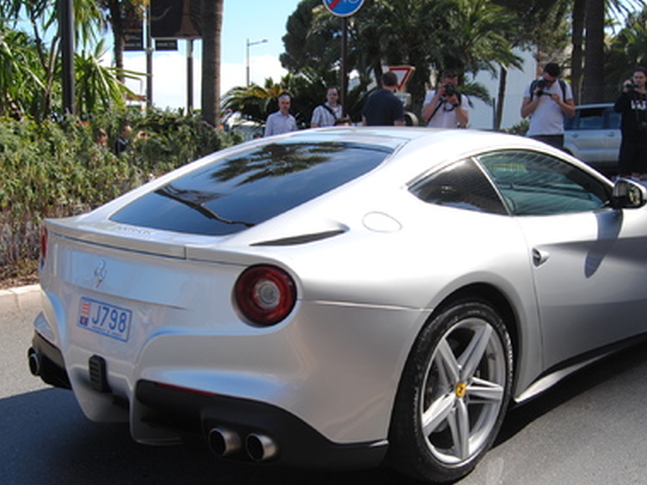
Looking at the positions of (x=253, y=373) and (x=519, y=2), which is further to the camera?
(x=519, y=2)

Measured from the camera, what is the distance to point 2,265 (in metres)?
7.07

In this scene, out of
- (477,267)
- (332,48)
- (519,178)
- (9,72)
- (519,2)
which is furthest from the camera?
(519,2)

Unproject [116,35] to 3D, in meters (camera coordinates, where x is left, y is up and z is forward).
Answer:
(9.97, 10.00, 41.83)

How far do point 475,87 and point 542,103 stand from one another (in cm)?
2681

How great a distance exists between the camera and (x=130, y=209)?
367 cm

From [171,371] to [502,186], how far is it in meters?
1.78

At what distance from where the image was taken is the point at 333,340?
9.03 ft

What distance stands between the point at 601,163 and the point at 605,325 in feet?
46.7

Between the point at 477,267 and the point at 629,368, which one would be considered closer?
the point at 477,267

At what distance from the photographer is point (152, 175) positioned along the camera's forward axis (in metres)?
8.54

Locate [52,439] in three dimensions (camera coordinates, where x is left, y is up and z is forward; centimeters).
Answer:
(120, -87, 376)

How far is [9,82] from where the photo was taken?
12.6m

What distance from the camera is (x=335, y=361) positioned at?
109 inches

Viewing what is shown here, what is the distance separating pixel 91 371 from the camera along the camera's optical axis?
122 inches

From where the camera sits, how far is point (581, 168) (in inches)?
175

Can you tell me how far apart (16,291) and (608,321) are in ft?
14.1

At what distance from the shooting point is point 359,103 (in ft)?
87.1

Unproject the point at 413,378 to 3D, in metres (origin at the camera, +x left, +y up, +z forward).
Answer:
(-0.32, -0.48, 2.99)

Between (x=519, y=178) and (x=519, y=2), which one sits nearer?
(x=519, y=178)

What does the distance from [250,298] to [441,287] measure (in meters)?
0.73

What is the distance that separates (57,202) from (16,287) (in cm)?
104

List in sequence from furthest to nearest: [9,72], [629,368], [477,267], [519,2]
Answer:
[519,2] > [9,72] > [629,368] > [477,267]
